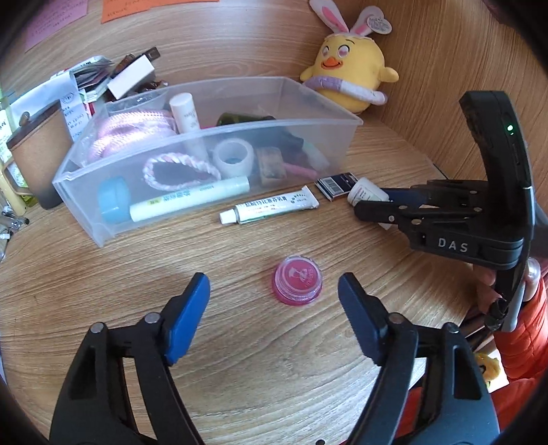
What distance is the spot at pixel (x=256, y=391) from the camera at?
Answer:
95 millimeters
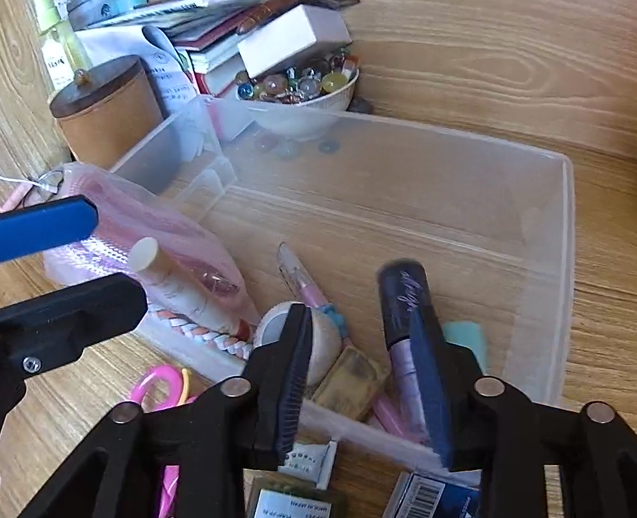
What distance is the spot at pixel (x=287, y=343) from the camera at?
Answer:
100 millimeters
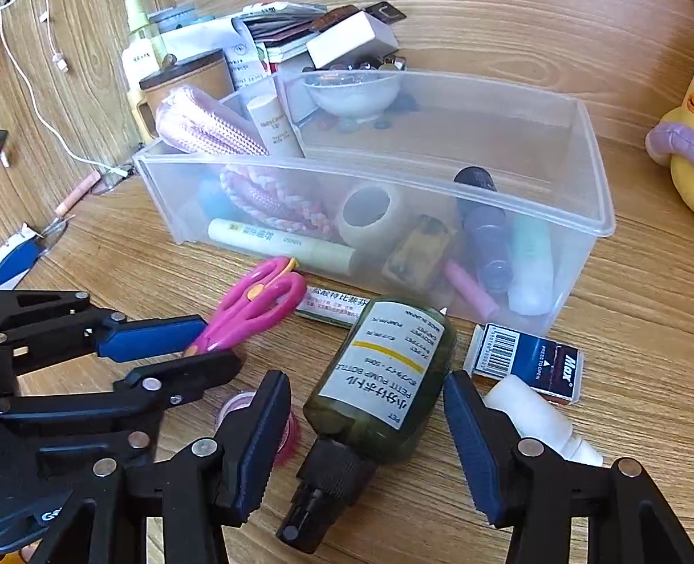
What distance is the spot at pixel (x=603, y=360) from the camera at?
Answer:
133 millimeters
